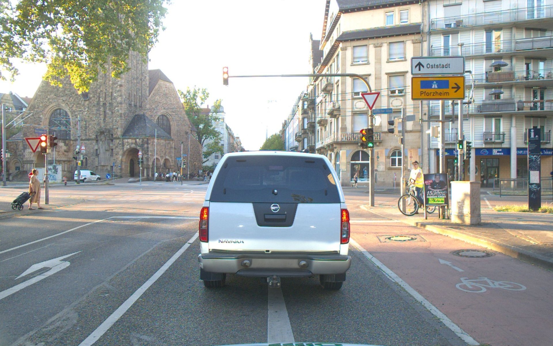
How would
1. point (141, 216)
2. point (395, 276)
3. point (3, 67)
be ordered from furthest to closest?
point (3, 67), point (141, 216), point (395, 276)

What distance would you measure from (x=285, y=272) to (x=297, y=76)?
16435 mm

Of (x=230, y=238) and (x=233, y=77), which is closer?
(x=230, y=238)

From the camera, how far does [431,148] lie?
48135 mm

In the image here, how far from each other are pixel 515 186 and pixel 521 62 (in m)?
25.3

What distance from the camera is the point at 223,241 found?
519 cm

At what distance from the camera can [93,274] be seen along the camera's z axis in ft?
22.9

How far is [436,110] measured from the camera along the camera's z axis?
4812cm

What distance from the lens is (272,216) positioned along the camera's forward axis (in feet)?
17.2

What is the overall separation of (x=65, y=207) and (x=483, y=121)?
1563 inches

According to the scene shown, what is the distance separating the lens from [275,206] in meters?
5.24

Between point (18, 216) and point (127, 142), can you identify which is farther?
point (127, 142)

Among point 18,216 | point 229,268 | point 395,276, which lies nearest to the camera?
point 229,268

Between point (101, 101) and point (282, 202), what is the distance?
79298 millimetres

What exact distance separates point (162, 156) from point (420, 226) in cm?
6935

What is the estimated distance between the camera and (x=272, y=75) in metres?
21.3

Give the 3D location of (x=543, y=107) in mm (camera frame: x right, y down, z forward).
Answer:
(26364, -5991, 46624)

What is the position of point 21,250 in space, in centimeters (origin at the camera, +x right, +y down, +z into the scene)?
(-523, 153, 937)

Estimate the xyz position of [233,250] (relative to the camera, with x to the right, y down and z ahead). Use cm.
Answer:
(-54, 87, 527)

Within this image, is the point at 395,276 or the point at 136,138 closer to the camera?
the point at 395,276

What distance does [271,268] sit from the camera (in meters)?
5.24

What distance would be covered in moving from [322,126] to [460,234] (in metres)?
57.0

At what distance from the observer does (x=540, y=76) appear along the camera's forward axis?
46.2 metres
